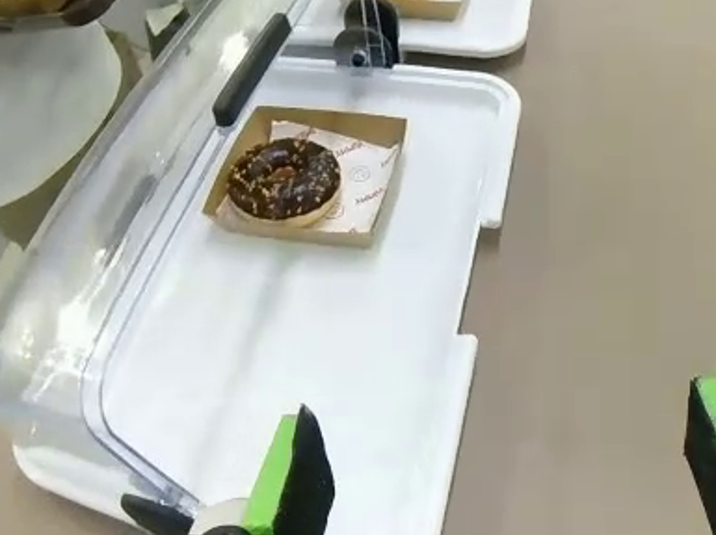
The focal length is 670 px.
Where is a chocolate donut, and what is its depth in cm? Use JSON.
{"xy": [285, 181], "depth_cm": 53.3}
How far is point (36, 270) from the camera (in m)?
0.304
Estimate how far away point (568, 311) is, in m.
0.488
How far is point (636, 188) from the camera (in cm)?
56.6
